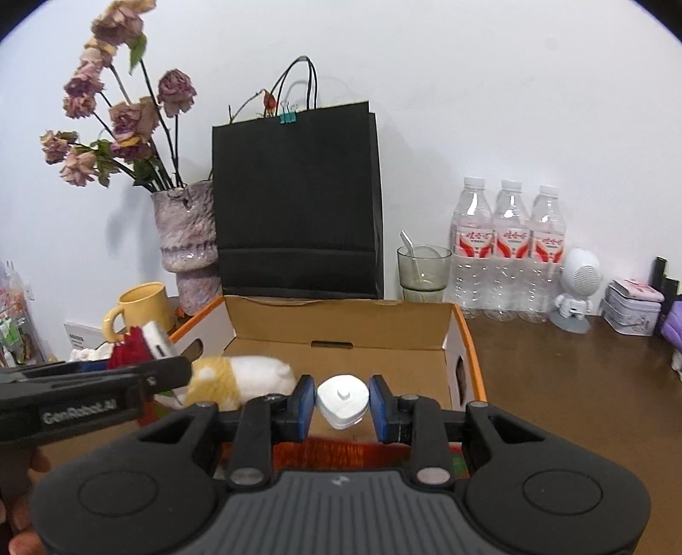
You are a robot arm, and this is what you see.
Need depth of the surface at (236, 64) from the camera.
1) 29.5 cm 2) 65.5 cm 3) 44.0 cm
3
Estimate the distance between the camera and the surface at (218, 360).
1) 31.9 cm 2) 15.5 cm
1
How far away does the surface at (181, 67) sit from the point where this was shot?
1) 45.2 cm 2) 21.0 cm
1
What's the length of the vector from the surface at (463, 533) to the surface at (78, 261)?
1) 247.6 cm 2) 115.4 cm
2
What's the distance from my viewpoint to the surface at (78, 261)?
1) 41.5 cm 2) 76.1 cm 3) 139.5 cm 4) 22.7 cm
2
Is the camera more than 10 cm away from the surface at (552, 404)?
1) Yes 2) No
1
How far do you reckon the surface at (181, 67) is from the surface at (217, 90)?
1) 33.4 cm 2) 12.5 cm 3) 20.4 cm 4) 54.5 cm
2
Which is closer to the camera if you compare the surface at (217, 90) and the surface at (463, 533)?
1) the surface at (463, 533) 2) the surface at (217, 90)
1
